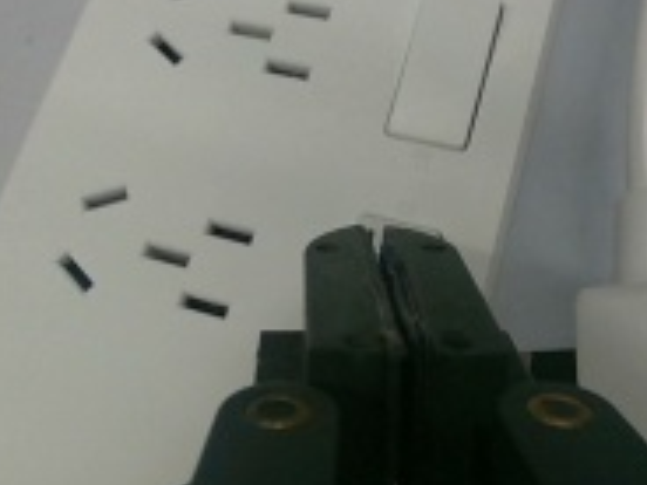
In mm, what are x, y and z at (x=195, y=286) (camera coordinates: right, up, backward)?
(-21, -7, -124)

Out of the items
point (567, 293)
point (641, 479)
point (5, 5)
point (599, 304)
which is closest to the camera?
point (641, 479)

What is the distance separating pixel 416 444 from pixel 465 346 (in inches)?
0.44

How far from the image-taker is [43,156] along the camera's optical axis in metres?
0.14

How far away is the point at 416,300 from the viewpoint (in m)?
0.08

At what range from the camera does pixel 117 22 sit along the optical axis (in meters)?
0.14

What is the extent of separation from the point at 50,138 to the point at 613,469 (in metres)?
0.11

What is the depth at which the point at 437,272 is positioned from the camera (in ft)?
0.29

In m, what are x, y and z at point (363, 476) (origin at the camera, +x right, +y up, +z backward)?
(0.004, -0.024, -0.078)

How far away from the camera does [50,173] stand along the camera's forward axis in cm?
13.4

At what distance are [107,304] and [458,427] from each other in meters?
0.07

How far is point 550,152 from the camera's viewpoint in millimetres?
150

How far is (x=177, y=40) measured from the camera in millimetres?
140

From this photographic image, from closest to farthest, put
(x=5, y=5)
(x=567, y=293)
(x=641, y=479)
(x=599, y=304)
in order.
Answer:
(x=641, y=479) < (x=599, y=304) < (x=567, y=293) < (x=5, y=5)

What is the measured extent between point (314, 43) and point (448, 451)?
0.09 m

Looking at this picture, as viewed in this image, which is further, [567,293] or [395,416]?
[567,293]

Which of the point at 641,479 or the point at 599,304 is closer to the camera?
the point at 641,479

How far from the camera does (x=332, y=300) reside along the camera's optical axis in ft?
0.27

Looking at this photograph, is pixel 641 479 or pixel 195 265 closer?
pixel 641 479

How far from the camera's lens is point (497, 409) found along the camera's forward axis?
0.07m

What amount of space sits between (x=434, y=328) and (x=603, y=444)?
0.062 feet

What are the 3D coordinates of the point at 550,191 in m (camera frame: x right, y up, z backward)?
(0.043, 0.010, -0.147)

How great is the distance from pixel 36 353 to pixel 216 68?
0.191 ft
